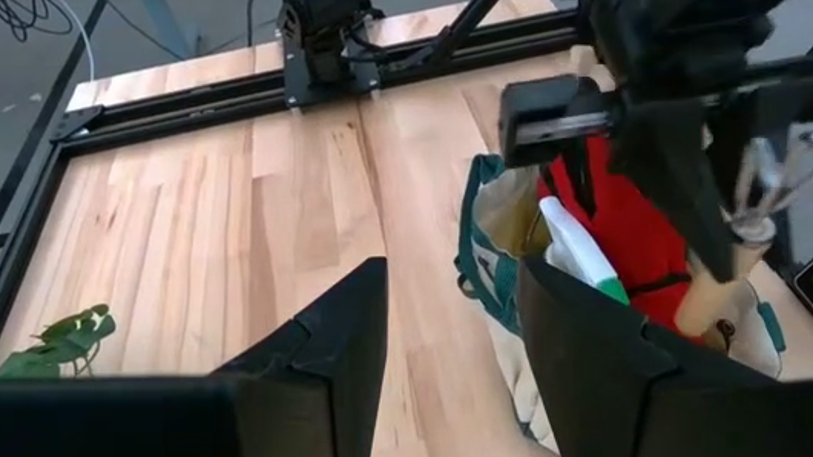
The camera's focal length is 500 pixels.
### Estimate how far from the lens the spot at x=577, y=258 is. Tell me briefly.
About 11.2 inches.

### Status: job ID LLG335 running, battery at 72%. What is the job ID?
The job ID is LLG335.

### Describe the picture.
Black gripper jaws are seen over a wooden table with a cream bag holding red and white items, another black robotic device above the bag, and some green leaves on the left.

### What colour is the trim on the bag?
The bag's trim is green.

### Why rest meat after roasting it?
Resting helps the meat keep its juices when it is cut.

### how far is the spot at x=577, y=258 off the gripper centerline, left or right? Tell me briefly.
For the spot at x=577, y=258: 3.4 inches right.

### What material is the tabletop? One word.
Wood

